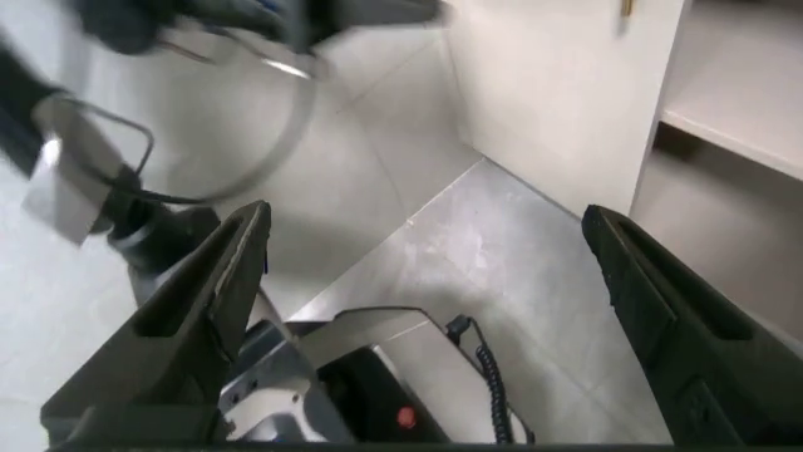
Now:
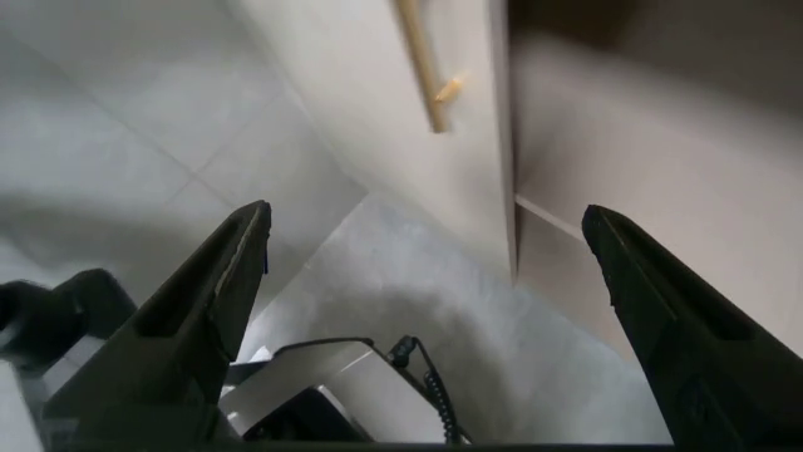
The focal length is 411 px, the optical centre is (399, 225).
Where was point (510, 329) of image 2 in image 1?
hidden
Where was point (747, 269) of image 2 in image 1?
out of view
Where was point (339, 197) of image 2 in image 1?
[450, 159]
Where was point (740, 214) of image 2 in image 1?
out of view
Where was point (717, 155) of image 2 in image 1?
out of view
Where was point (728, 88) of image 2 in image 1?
out of view
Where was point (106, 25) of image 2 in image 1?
out of view
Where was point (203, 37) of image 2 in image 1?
out of view
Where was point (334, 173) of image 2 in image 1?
[452, 133]
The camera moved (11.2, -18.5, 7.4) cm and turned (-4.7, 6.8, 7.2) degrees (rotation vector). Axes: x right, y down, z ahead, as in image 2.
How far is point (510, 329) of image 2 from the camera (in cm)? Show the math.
In image 1: hidden, so can't triangulate
Estimated depth ≈ 78.6 cm
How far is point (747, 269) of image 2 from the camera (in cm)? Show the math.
In image 1: out of view, so can't triangulate
Estimated depth ≈ 36.9 cm
